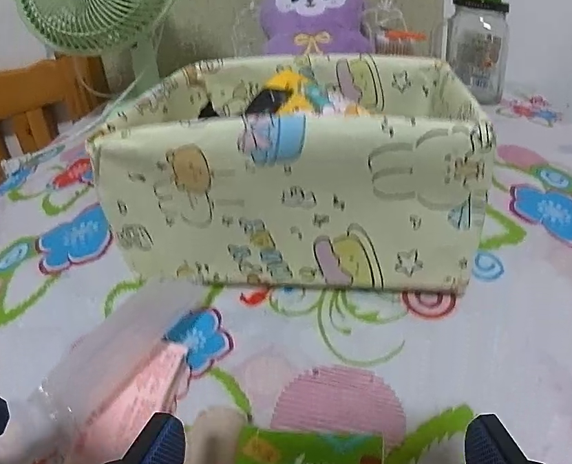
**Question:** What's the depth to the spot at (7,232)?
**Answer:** Roughly 343 millimetres from the viewpoint.

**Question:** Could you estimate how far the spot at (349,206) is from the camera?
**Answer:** I'd say 191 millimetres.

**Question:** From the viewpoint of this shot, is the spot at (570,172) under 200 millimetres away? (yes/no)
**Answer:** no

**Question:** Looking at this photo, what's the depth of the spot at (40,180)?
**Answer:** The depth is 428 millimetres.

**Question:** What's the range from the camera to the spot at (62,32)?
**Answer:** Estimated at 424 millimetres.

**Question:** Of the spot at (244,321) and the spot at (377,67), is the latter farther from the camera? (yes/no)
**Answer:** yes

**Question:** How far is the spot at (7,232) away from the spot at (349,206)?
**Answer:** I'd say 330 millimetres.

